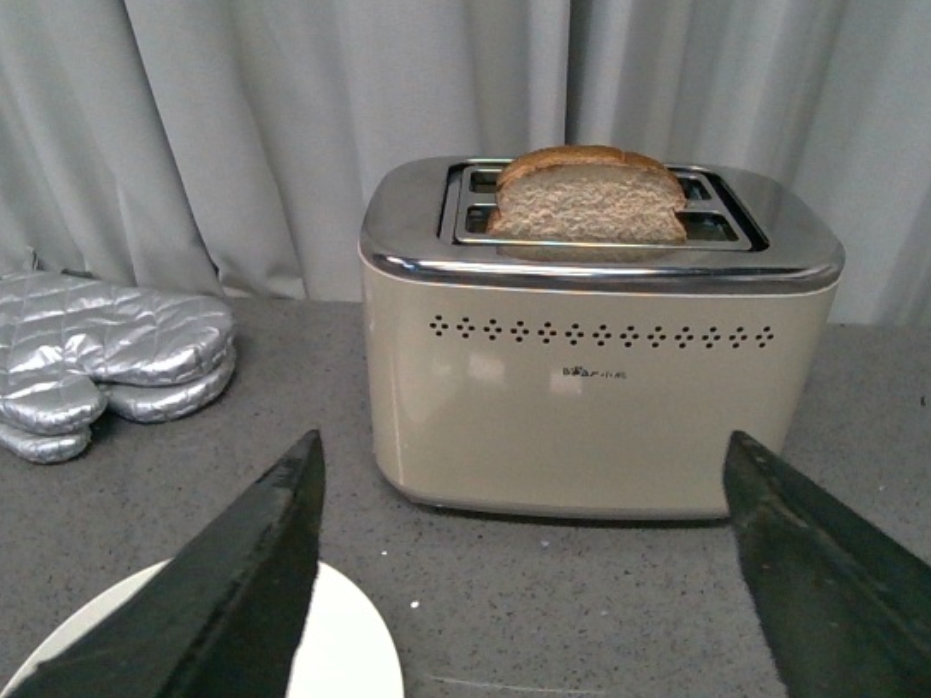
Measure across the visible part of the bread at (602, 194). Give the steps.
Real span: about 9.8 cm
Edge pixels: (497, 192), (684, 196)
Apparent span = sqrt((684 - 497)^2 + (196 - 192)^2) = 187 px
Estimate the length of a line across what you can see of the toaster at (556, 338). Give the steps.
Real span: about 23.2 cm
Edge pixels: (367, 333), (815, 346)
Apparent span = sqrt((815 - 367)^2 + (346 - 333)^2) = 448 px
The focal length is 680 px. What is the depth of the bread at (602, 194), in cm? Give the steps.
Depth = focal length * real span / apparent span = 680 * 9.8 / 187 = 35.6 cm
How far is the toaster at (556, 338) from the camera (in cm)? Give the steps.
Depth = focal length * real span / apparent span = 680 * 23.2 / 448 = 35.2 cm
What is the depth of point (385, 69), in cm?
51.0
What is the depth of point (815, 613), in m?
0.078
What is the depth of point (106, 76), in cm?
52.1
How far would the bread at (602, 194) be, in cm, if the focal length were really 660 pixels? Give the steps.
Depth = focal length * real span / apparent span = 660 * 9.8 / 187 = 34.6 cm
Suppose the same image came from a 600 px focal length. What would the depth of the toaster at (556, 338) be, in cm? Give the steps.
Depth = focal length * real span / apparent span = 600 * 23.2 / 448 = 31.1 cm
